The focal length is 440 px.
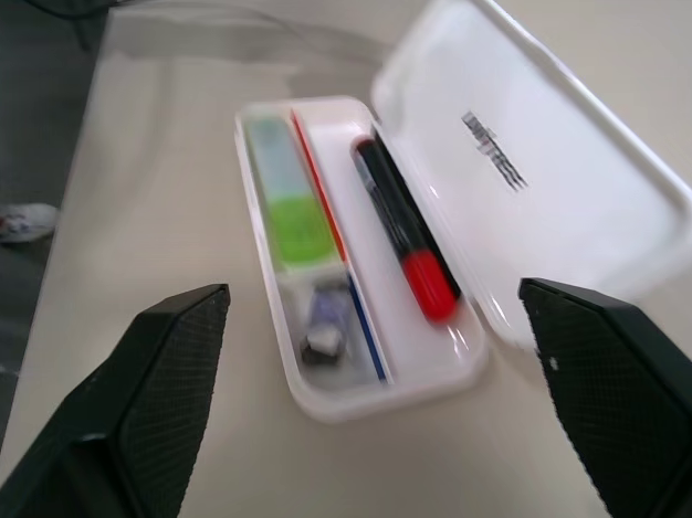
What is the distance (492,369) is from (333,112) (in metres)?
0.19

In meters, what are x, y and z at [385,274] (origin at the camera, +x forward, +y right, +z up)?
(0.236, 0.021, -0.008)

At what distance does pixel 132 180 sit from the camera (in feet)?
0.86

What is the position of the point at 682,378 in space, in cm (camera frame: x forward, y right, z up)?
(6.1, 4.7, -1.7)

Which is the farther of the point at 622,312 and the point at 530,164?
the point at 530,164

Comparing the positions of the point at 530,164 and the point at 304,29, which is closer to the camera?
the point at 530,164

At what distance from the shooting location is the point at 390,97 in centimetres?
28.2

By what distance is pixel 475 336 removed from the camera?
210 mm

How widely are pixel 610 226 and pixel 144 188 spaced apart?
0.797ft

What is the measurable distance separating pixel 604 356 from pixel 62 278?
23.9 cm

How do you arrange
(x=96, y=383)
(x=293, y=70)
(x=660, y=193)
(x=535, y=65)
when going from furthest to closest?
(x=293, y=70)
(x=535, y=65)
(x=660, y=193)
(x=96, y=383)

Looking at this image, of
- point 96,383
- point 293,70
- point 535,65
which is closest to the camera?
point 96,383

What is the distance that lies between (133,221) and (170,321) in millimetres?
199

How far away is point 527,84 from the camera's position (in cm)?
20.9

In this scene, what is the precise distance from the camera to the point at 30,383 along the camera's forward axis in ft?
0.63

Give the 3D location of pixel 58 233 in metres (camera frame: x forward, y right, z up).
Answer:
(0.235, -0.158, 0.014)

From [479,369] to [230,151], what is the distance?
0.20 metres

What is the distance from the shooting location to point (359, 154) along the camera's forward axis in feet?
0.88

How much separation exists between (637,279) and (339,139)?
0.20 m

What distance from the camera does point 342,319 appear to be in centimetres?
20.9

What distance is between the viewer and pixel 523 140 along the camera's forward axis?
209 mm

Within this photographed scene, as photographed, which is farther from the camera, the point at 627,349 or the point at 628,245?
the point at 628,245

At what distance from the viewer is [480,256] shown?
0.22 m
